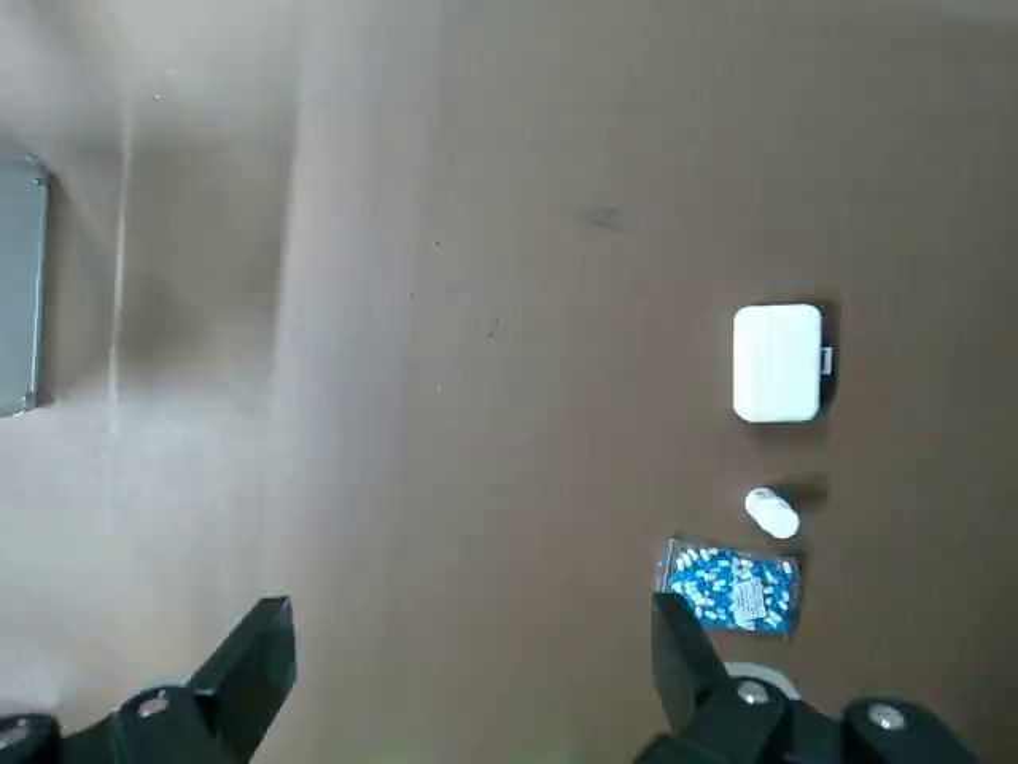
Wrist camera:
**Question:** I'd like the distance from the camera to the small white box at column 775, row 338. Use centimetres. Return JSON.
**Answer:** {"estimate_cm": 56.2}

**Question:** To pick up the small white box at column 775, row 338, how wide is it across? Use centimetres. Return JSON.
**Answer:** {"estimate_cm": 7.8}

